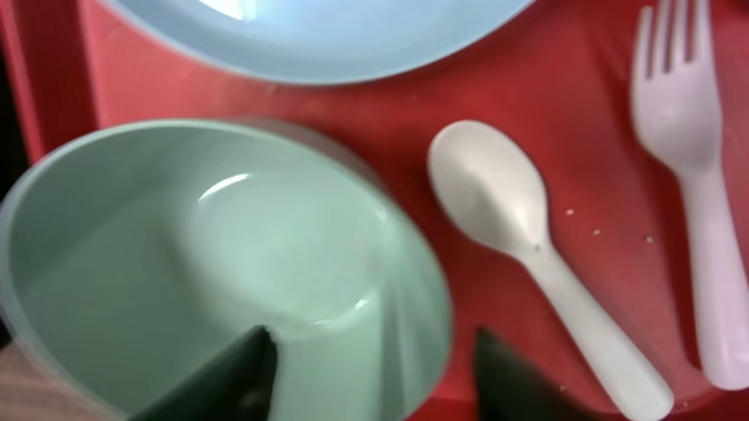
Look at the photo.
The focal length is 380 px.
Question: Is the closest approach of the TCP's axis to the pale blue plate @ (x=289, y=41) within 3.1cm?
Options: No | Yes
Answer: No

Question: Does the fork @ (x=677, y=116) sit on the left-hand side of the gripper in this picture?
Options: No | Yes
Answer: No

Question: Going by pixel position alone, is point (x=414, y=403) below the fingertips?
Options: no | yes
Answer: yes

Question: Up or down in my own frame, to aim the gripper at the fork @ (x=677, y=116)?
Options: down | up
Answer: up

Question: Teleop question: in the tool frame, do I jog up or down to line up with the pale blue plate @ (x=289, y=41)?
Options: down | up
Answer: up

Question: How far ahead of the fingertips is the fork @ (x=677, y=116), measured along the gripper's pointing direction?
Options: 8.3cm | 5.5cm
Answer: 5.5cm

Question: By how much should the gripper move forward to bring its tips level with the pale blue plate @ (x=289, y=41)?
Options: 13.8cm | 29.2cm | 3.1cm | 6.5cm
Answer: 6.5cm

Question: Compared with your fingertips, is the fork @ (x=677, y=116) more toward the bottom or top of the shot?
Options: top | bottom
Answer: top

